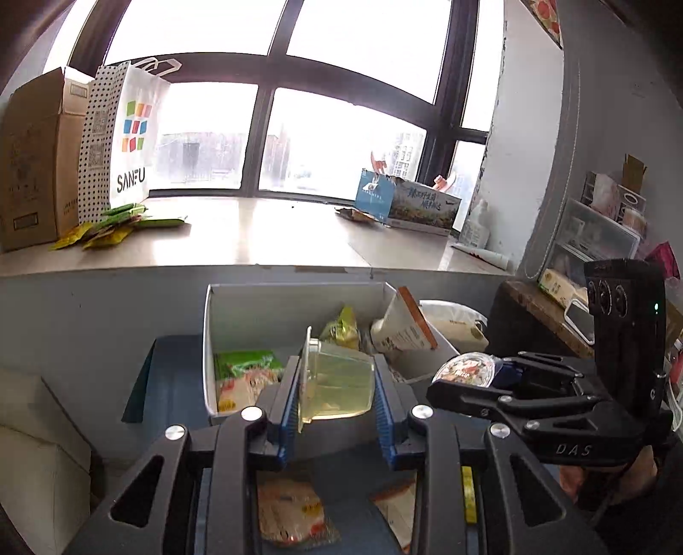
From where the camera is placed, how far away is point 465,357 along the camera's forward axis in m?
0.177

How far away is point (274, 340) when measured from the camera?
411 mm

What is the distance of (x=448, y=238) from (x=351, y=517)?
0.922 m

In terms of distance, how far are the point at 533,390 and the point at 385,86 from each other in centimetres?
106.1

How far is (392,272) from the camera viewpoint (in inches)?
19.46

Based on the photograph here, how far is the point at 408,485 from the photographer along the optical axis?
236 mm

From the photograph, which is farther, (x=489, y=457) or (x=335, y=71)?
(x=335, y=71)

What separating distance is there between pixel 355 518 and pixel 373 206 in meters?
0.847

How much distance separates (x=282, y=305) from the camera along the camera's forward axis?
1.268ft

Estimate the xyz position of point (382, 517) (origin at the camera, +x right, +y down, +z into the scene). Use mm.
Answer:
(50, 246, 211)

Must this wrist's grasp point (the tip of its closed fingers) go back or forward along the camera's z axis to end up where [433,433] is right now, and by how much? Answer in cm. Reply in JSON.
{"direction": "back", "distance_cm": 6.3}

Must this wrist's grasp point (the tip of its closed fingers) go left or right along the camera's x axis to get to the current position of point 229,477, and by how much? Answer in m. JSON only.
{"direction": "left", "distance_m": 0.027}

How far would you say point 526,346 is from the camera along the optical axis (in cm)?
104.1

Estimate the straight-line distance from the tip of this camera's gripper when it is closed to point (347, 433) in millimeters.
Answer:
177

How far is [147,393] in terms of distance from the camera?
281mm

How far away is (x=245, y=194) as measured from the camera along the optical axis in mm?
821

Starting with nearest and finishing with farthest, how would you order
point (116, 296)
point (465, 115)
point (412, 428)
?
point (412, 428)
point (116, 296)
point (465, 115)

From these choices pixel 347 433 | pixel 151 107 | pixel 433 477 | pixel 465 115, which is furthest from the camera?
pixel 465 115

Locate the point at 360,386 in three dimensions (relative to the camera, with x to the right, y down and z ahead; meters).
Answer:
(0.010, 0.040, 0.112)

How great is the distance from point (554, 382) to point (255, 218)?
636 mm

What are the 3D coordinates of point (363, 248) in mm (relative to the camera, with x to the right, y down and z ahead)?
(56, -100, 552)

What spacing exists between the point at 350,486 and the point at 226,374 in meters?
0.206

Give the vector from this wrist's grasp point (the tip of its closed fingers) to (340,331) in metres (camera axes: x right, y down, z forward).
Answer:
(0.006, 0.014, 0.233)

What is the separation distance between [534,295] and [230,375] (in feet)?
2.623

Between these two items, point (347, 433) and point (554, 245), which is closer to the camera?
point (347, 433)

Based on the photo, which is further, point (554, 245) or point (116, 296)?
point (554, 245)

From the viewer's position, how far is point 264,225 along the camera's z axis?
1.860 ft
